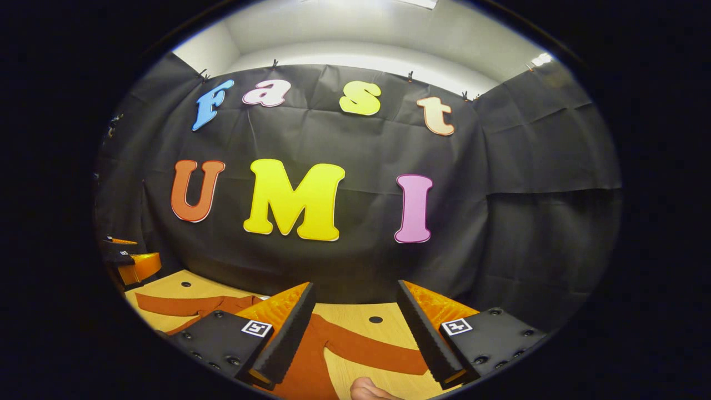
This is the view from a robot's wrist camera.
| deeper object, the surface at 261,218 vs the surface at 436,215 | The surface at 436,215 |
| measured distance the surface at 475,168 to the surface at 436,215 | 0.395 m |
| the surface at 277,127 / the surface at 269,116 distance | 0.076 m |
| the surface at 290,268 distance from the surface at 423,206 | 0.596 m |
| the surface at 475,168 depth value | 0.775 m |
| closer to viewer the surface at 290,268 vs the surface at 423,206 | The surface at 290,268 |
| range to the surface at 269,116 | 0.595 m |
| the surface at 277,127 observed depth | 0.606 m |
